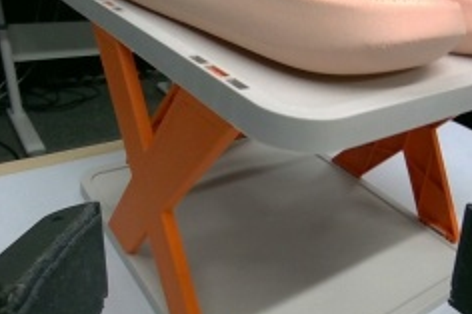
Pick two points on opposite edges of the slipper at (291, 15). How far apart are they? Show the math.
True size ≈ 13.1 cm
Opposite edges: (165, 15), (461, 15)
Apparent size = 461 - 165 = 296 px
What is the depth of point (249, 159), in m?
0.436
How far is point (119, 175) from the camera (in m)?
0.389
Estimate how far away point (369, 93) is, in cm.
15.7
